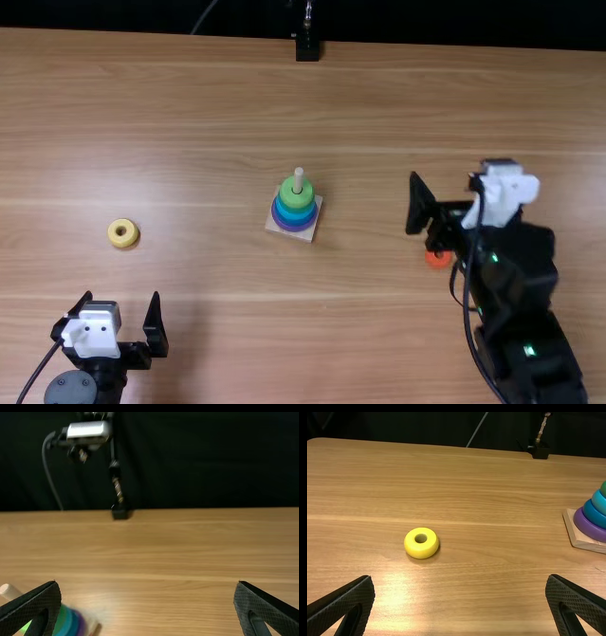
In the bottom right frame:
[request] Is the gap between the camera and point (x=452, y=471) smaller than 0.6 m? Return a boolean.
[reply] True
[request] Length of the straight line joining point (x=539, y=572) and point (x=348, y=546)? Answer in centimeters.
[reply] 27.2 cm
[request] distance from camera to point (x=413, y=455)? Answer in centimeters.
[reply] 50.2 cm
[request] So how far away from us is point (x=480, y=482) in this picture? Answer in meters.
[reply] 0.422 m
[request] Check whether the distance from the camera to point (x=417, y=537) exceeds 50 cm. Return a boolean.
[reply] False
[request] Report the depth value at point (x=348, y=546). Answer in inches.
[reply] 10.2 in
